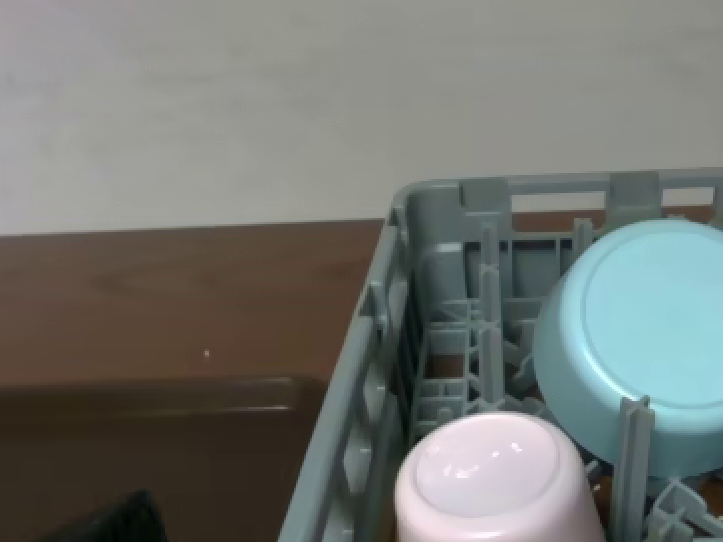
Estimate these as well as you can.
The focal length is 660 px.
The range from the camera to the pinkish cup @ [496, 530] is 0.165 meters.
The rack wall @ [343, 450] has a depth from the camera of 0.219 meters.
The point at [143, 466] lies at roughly 0.362 meters from the camera.
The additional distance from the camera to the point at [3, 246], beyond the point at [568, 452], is 0.498 meters.
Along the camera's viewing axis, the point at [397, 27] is 0.547 meters out.
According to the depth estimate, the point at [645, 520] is 0.250 meters from the camera.
